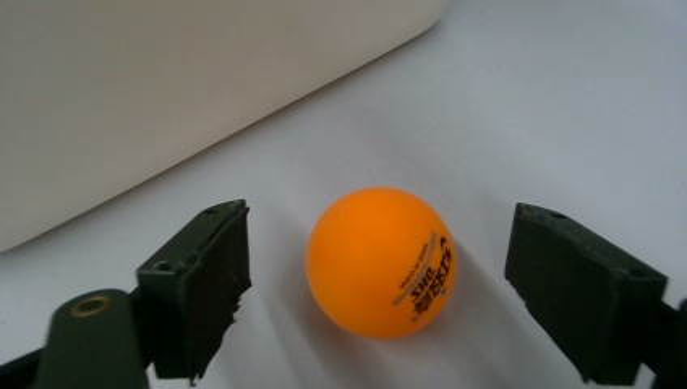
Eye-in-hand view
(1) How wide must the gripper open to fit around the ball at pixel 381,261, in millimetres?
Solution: 38
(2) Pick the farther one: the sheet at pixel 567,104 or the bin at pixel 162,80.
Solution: sheet
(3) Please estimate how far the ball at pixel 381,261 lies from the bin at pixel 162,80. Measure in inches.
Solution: 3.3
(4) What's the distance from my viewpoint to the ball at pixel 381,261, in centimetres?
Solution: 8.0
